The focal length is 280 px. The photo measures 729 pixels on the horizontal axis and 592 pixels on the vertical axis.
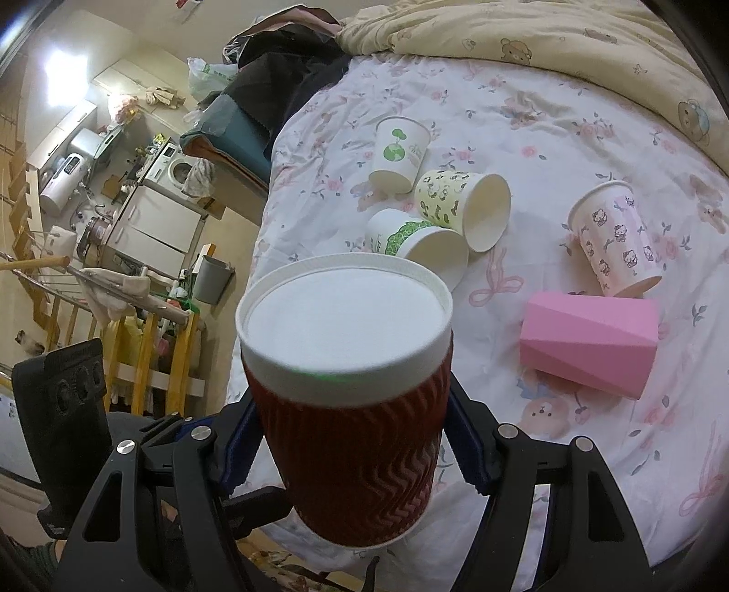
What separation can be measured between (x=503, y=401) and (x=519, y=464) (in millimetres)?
136

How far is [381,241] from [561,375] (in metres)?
0.173

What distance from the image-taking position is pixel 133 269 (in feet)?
5.871

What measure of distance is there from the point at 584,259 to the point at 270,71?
906mm

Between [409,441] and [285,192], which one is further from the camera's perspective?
[285,192]

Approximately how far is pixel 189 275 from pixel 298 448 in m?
2.400

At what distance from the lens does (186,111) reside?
2.111 meters

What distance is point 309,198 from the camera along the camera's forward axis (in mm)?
396

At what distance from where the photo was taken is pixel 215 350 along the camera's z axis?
134.6cm

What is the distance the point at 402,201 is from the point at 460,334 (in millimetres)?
174

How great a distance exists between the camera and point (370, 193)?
1.148ft

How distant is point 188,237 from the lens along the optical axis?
2220 mm

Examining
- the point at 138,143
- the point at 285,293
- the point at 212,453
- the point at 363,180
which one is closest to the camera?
the point at 212,453

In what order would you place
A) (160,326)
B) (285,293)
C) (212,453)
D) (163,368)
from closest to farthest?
(212,453)
(285,293)
(163,368)
(160,326)

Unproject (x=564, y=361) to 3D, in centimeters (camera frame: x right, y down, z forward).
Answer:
(12.1, 3.8, 13.6)

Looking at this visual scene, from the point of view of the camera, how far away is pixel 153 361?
5.037 feet

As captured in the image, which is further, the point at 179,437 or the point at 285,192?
the point at 285,192

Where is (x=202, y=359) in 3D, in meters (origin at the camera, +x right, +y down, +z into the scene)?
(-0.939, 0.365, 1.414)

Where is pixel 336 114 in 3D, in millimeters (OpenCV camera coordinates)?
(-53, -367, 482)

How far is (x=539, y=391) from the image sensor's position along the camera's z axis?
16.6 cm

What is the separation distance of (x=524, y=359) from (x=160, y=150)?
3.147 metres

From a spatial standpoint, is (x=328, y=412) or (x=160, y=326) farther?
(x=160, y=326)

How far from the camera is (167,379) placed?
4.186ft
